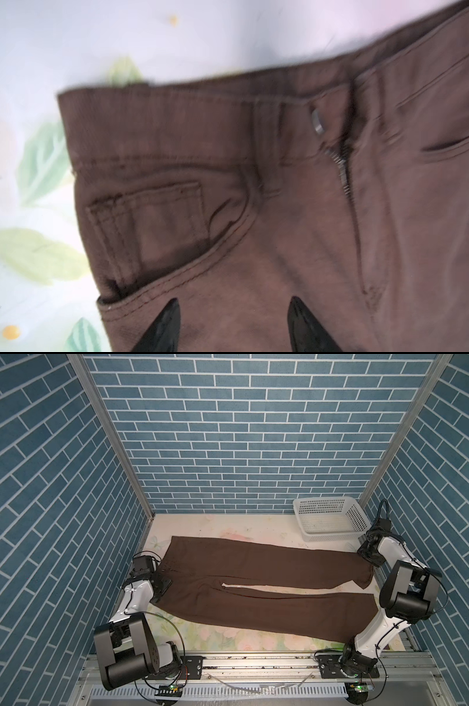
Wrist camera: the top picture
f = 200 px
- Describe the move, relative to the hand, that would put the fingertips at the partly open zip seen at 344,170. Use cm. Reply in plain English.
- Head 8.9 cm right, 3.1 cm up and 8.3 cm forward.
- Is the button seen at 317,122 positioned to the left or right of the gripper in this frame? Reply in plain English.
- Going by the photo, right.
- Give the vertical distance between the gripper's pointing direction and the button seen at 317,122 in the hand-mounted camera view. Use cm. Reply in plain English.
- That's 6.5 cm up, gripper frame.
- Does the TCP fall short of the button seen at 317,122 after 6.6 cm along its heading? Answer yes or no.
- Yes
